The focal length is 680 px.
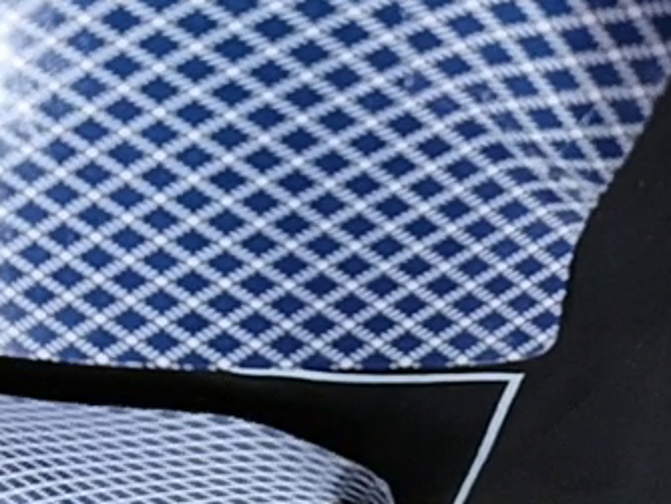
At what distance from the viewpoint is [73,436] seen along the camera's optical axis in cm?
9.0

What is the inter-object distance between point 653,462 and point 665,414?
0.57 inches

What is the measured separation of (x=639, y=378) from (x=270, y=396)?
1.89 inches

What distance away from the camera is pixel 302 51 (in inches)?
2.04

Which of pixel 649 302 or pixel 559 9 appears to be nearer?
pixel 559 9

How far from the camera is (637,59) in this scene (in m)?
0.050

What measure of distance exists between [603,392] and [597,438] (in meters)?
0.012

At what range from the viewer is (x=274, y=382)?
0.263 feet

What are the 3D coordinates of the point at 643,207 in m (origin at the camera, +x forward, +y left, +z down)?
(0.065, -0.032, -0.004)

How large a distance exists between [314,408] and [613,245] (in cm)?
4.1

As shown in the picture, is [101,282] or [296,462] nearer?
[101,282]

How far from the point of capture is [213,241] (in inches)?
2.47

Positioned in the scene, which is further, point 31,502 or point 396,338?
point 31,502

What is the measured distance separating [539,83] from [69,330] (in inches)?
2.00

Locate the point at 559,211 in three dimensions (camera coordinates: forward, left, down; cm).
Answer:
(6.5, -2.2, -0.4)

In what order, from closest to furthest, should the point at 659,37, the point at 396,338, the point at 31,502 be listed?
the point at 659,37 < the point at 396,338 < the point at 31,502

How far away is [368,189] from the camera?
0.201 ft

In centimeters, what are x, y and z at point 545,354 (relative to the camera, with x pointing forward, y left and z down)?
(7.9, -2.5, 1.3)

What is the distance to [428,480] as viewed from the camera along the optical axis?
3.83 inches

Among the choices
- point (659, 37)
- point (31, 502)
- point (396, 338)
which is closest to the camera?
point (659, 37)

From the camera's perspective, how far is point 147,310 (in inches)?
2.60

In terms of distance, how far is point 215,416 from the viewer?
0.276ft

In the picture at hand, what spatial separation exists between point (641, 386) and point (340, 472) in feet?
0.138
